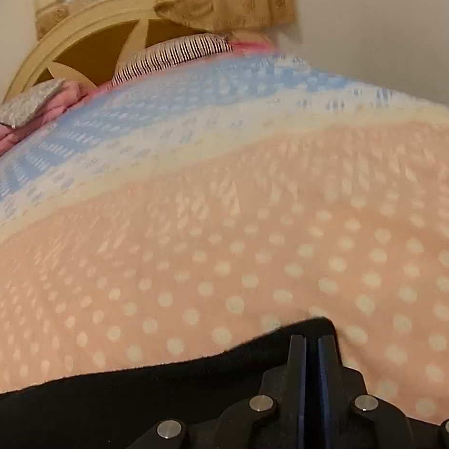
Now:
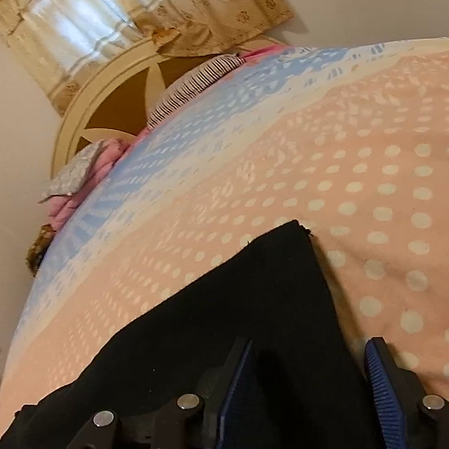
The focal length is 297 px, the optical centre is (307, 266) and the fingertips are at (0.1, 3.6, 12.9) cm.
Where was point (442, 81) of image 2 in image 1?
out of view
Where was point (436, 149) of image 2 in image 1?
out of view
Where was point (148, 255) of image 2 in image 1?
[88, 257]
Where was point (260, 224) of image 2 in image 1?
[253, 287]
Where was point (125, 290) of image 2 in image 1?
[55, 298]
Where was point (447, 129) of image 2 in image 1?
out of view
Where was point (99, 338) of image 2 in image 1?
[16, 349]
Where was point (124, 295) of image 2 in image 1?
[53, 305]
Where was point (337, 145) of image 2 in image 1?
[349, 211]
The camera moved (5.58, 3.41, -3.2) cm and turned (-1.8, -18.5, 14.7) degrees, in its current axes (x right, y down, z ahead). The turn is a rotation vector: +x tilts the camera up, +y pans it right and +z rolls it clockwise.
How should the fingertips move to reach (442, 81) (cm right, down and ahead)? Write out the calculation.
Match in image 1: out of view, so can't triangulate
Depth ≈ 21.5 cm
Right of the camera ≈ 12.5 cm
Down from the camera ≈ -17.2 cm
Offset = (right, down, depth) − fingertips = (12.5, -17.2, 21.5) − (0.1, 3.6, 12.9) = (12.4, -20.8, 8.6) cm
Between the fingers? no
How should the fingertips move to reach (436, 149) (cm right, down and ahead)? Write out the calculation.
Match in image 1: out of view, so can't triangulate
Depth ≈ 15.8 cm
Right of the camera ≈ 7.8 cm
Down from the camera ≈ -7.1 cm
Offset = (right, down, depth) − fingertips = (7.8, -7.1, 15.8) − (0.1, 3.6, 12.9) = (7.7, -10.7, 2.9) cm
Between the fingers? no
